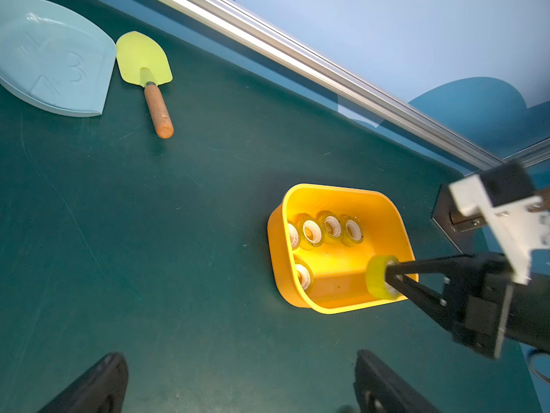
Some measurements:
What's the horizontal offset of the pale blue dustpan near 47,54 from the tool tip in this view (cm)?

24.1 centimeters left.

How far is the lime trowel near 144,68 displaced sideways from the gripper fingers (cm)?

14.0 centimeters left.

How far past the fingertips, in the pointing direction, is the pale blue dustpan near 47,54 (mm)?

284 millimeters.

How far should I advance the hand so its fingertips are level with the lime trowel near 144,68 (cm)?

33.1 centimeters.

